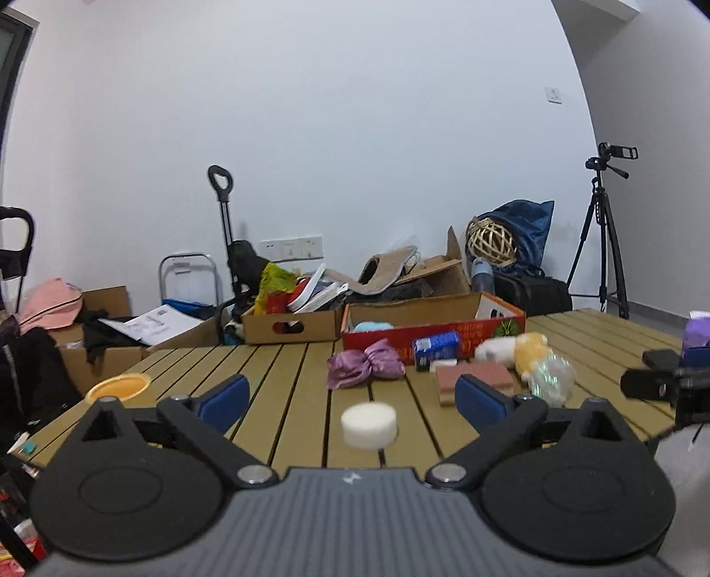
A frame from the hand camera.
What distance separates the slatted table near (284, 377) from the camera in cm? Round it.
55 centimeters
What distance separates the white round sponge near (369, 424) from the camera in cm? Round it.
33 centimeters
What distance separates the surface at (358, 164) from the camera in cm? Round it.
126 centimeters
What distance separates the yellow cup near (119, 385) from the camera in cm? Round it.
36 centimeters
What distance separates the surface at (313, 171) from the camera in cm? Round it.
126 centimeters
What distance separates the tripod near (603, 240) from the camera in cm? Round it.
101 centimeters
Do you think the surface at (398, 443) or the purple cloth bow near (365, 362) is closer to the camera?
the surface at (398, 443)
